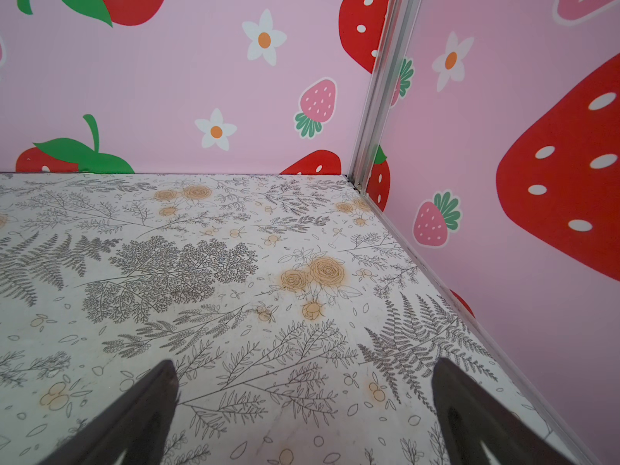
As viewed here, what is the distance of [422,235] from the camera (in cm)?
40.4

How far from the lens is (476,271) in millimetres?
321

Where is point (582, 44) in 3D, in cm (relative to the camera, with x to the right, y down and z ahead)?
(22.1, -14.3, 21.4)

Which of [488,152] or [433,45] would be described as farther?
[433,45]

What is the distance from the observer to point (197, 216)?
0.33m

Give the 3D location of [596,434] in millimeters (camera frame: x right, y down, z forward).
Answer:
(234, 155, 222)

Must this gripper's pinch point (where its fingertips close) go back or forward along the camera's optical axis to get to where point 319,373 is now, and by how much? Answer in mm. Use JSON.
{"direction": "forward", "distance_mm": 110}

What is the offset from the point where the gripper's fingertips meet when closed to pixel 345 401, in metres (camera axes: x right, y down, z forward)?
(0.029, 0.067, 0.098)

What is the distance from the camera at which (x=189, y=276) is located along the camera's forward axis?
25.5cm

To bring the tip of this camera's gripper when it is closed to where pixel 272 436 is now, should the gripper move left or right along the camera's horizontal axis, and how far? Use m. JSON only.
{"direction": "left", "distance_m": 0.021}

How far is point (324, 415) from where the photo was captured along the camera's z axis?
0.18m

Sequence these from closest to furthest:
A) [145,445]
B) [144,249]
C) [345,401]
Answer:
[145,445], [345,401], [144,249]

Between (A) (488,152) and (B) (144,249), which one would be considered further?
(A) (488,152)

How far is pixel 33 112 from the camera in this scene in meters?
0.34

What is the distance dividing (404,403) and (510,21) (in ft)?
1.15

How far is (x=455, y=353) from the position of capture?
9.47 inches

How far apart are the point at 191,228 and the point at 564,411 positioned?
408 mm

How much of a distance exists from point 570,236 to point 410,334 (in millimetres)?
160

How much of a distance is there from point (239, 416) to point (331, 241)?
0.21 metres

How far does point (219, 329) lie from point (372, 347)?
0.434 feet

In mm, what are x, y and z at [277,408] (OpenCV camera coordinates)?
(-23, 114, 182)

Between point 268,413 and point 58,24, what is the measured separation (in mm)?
466

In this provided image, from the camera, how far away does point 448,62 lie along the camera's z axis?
1.108 feet

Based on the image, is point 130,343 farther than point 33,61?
No

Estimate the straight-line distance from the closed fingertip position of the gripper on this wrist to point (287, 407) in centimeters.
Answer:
11.1

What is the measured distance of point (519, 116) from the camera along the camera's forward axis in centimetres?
26.3

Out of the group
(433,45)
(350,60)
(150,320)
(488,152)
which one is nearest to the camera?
(150,320)
